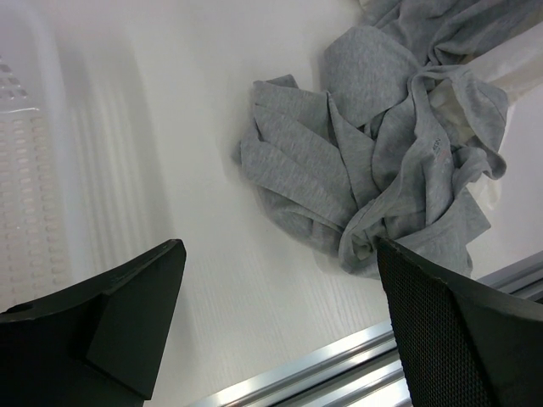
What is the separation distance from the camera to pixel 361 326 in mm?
343

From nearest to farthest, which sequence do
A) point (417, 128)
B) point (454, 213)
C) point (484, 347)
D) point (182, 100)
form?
point (484, 347) → point (454, 213) → point (417, 128) → point (182, 100)

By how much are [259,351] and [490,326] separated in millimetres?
281

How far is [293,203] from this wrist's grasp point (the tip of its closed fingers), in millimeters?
176

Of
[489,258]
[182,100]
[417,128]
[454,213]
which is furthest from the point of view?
[489,258]

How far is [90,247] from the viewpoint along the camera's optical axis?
0.301 metres

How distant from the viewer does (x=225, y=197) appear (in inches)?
13.30

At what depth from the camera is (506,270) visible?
0.396 m

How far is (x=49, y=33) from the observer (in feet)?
0.751

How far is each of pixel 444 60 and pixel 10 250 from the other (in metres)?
0.463

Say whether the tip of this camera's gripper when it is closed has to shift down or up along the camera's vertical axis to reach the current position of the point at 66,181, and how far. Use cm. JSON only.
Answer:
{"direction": "up", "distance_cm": 3.4}

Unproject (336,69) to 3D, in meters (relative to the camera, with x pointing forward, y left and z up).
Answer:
(0.361, -0.066, 0.148)

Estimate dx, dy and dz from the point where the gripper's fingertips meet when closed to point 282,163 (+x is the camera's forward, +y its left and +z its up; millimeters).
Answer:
(162, -5, 57)

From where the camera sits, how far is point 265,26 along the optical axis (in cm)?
38.7

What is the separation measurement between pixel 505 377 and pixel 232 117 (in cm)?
33.1

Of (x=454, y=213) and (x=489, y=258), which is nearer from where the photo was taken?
(x=454, y=213)

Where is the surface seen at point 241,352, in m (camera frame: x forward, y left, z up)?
(0.313, 0.033, -0.141)

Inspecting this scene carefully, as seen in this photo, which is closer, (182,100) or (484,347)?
(484,347)

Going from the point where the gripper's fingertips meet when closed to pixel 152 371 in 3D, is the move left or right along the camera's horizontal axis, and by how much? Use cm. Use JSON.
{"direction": "left", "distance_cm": 4.4}

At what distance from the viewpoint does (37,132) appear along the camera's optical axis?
0.309 m

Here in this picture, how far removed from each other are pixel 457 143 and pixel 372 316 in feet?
0.656

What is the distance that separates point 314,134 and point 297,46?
0.457 ft

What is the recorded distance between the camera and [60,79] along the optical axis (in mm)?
225

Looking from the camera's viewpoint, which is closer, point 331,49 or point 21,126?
point 21,126

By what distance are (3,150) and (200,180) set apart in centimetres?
17.8

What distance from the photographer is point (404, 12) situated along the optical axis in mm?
369

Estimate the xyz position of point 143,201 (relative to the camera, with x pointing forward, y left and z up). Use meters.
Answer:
(0.320, 0.128, 0.003)
